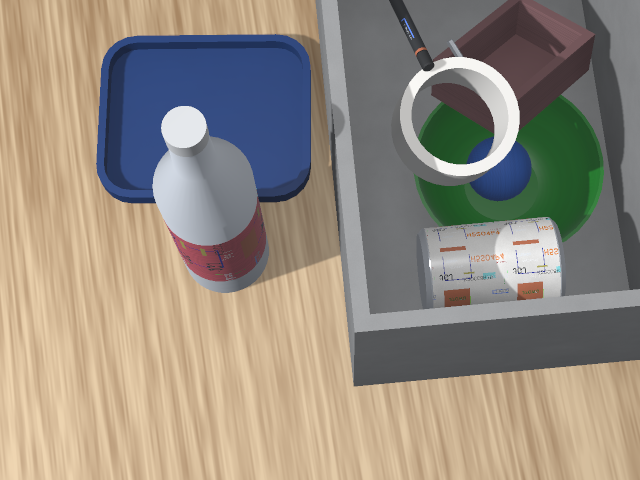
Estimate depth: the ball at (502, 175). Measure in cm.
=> About 107.1 cm
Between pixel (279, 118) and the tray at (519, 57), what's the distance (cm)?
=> About 22.3 cm
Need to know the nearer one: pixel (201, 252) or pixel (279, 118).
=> Pixel (201, 252)
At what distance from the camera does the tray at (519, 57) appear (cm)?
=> About 110.8 cm
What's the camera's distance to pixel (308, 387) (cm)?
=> About 108.3 cm
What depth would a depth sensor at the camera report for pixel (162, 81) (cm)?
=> About 116.4 cm
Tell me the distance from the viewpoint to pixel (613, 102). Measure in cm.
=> About 109.3 cm
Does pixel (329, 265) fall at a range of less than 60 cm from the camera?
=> Nope
